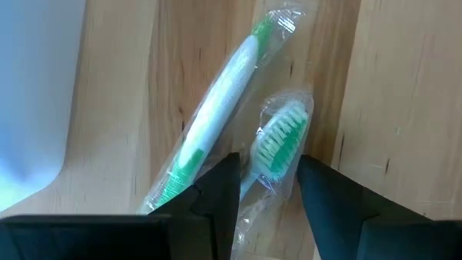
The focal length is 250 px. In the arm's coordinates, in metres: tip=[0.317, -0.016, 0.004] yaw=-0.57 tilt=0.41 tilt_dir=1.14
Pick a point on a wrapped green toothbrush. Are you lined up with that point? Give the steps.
Wrapped green toothbrush: pixel (280, 142)
Spot straight below the gripper: (270, 169)
Gap right in the picture ~ 0.005 m
Gap up in the picture ~ 0.011 m
Picture right, in the arm's axes = (cos(yaw), sin(yaw)) = (cos(-0.57), sin(-0.57)) = (0.842, -0.540)
Picture up, in the arm's axes = (-sin(yaw), cos(yaw)) = (0.540, 0.842)
Move = gap right * picture right + gap up * picture up = 0.005 * (0.842, -0.540) + 0.011 * (0.540, 0.842) = (0.010, 0.007) m
Target = tip + move = (0.317, -0.016) + (0.010, 0.007) = (0.327, -0.009) m
Distance to move = sqrt(0.010**2 + 0.007**2) = 0.012 m
Lined up (within 0.02 m)? 0.012 < 0.02, so yes
